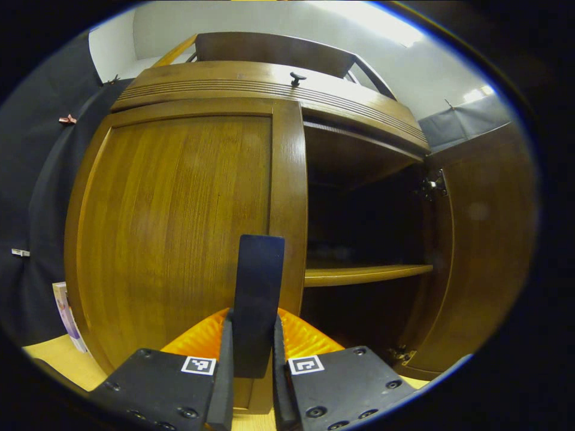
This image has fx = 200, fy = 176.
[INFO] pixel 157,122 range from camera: 6.2 inches
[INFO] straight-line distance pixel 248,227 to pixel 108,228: 5.7 inches
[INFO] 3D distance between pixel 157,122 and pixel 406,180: 17.6 inches
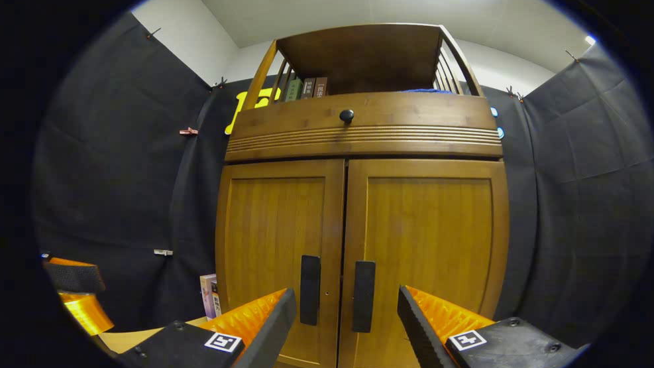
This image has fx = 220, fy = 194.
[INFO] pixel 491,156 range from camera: 11.2 inches
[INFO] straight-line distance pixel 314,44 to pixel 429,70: 18.6 inches
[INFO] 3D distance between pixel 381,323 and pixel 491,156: 14.9 inches
